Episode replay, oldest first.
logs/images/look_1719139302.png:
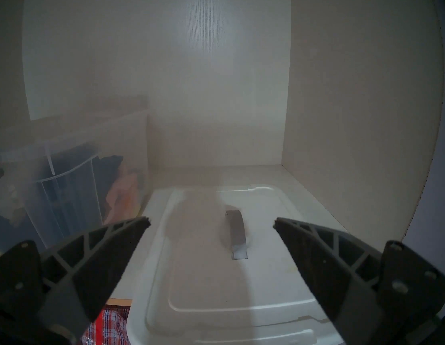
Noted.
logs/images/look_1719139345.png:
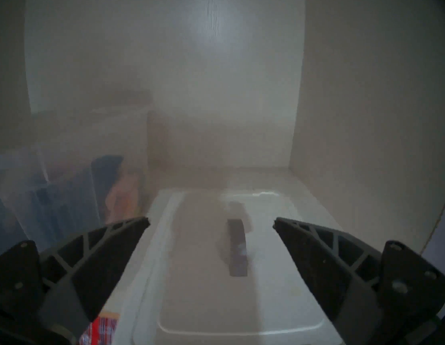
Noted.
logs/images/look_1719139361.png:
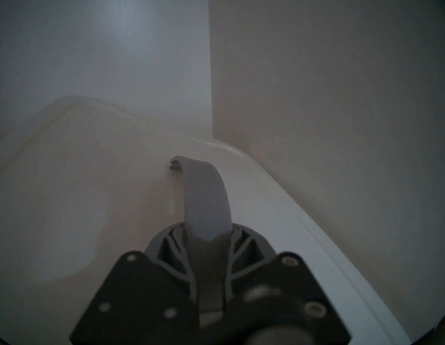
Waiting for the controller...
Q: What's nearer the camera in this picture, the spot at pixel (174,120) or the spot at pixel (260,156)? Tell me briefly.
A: Closer: the spot at pixel (260,156)
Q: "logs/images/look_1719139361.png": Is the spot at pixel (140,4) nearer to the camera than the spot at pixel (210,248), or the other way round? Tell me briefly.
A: That would be the spot at pixel (210,248).
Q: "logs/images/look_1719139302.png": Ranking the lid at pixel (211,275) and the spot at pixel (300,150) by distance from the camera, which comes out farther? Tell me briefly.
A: The more distant is the spot at pixel (300,150).
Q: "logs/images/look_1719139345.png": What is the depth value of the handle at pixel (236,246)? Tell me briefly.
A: The handle at pixel (236,246) sits about 30.8 cm away.
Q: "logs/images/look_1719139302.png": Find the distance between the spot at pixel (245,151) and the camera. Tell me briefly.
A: I'd estimate 71.7 cm.
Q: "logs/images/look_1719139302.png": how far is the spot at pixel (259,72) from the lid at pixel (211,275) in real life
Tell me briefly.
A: They're about 59.9 cm apart.
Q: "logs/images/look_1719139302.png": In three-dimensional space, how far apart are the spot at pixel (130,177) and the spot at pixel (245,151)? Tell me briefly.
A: About 43.5 cm.
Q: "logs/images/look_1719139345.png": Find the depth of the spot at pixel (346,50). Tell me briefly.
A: About 35.0 cm from the camera.
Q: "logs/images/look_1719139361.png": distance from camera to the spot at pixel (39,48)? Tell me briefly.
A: That's 26.7 cm.
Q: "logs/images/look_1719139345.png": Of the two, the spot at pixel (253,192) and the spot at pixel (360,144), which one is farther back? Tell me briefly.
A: Farther: the spot at pixel (253,192)
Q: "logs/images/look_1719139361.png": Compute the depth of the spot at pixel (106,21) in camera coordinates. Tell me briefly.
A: Approximately 30.3 cm.
